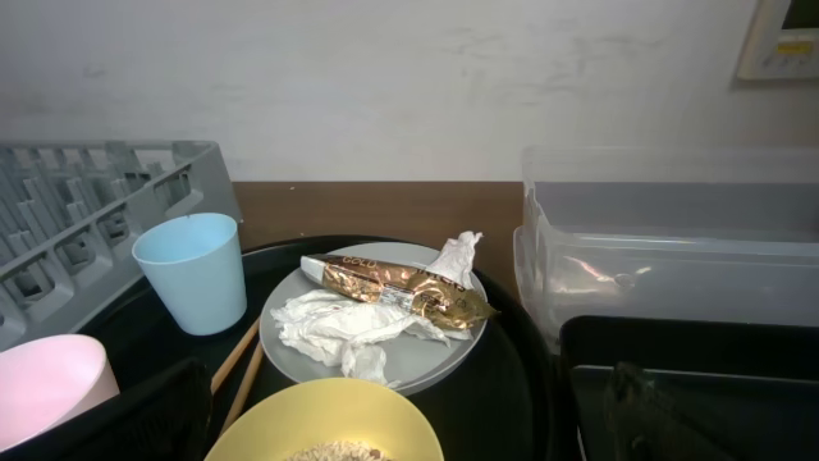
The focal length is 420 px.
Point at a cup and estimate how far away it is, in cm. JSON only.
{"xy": [206, 274], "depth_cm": 31.7}
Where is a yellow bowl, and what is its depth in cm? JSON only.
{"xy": [337, 409], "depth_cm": 25.2}
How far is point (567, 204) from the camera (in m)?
0.453
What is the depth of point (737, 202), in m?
0.436
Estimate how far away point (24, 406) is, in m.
0.225
